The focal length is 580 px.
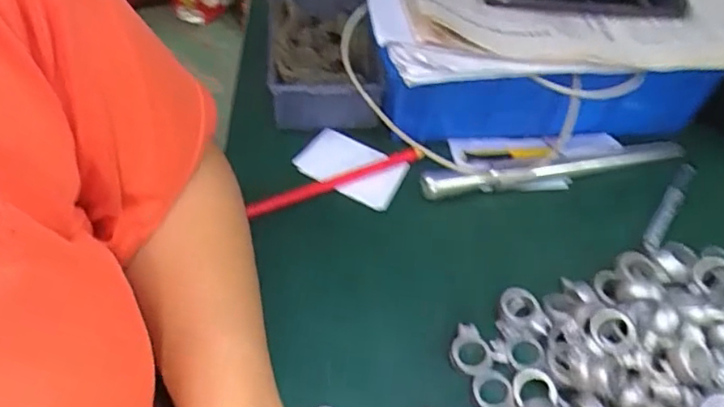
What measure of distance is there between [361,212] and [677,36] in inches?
10.86

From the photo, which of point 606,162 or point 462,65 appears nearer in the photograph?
point 462,65

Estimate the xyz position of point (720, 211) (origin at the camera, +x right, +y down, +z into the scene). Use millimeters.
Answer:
(325, 7, 524)

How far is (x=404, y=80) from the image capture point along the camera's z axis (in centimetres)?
41.1

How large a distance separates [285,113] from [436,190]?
0.149 m

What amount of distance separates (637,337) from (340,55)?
32.1cm

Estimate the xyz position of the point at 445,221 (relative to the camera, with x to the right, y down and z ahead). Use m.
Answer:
(0.066, 0.014, 0.453)

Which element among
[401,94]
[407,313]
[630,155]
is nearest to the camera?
[407,313]

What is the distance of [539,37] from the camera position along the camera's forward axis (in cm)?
44.1

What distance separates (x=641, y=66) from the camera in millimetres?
427

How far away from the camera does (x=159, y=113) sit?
28.2cm

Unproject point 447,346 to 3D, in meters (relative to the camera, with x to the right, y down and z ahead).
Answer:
(0.057, 0.096, 0.388)

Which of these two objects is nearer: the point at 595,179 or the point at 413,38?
the point at 413,38

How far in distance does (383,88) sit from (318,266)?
15.3 cm

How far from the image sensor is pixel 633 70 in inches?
16.84

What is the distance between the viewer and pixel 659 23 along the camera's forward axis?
1.483 ft

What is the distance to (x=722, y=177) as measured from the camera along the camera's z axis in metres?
0.535

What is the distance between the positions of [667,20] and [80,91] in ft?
1.415

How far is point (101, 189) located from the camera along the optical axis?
0.855 ft

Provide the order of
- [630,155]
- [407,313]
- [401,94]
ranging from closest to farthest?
1. [407,313]
2. [401,94]
3. [630,155]

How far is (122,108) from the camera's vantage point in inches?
9.90

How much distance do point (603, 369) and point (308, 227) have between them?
0.746ft

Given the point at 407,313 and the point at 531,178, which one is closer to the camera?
the point at 407,313
